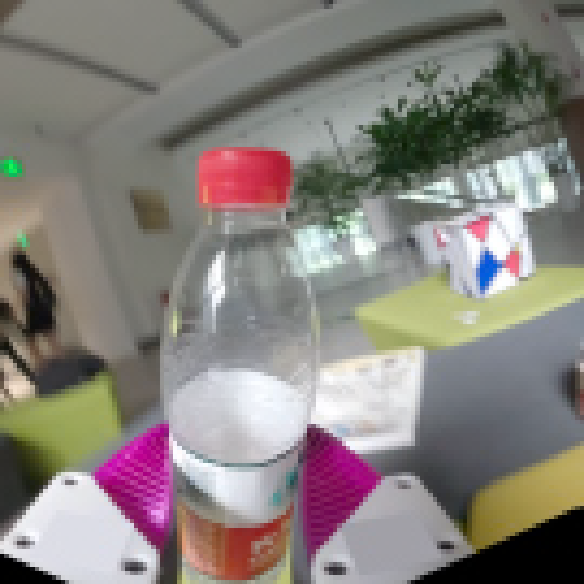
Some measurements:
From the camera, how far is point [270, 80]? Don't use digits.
Five hundred fourteen centimetres

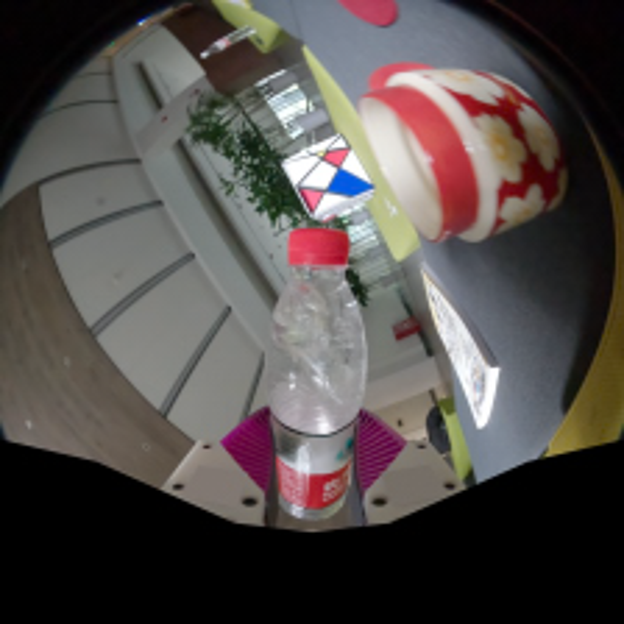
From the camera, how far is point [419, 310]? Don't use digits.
Four hundred sixteen centimetres

